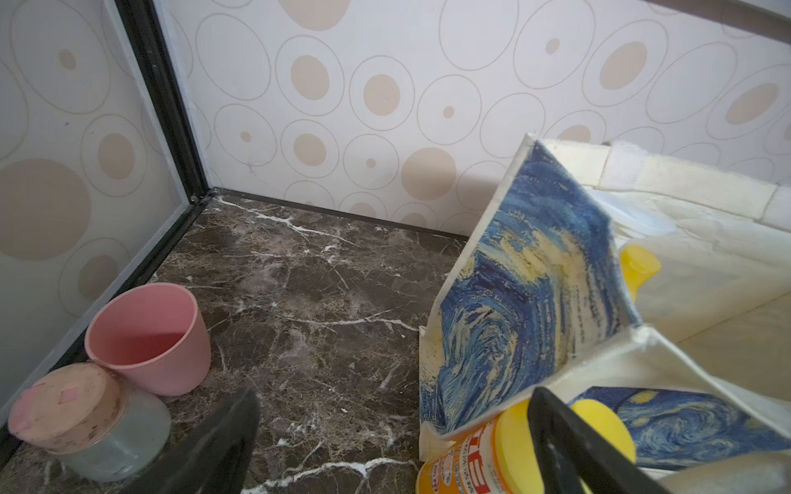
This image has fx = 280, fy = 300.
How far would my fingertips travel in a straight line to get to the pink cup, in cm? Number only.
31.6
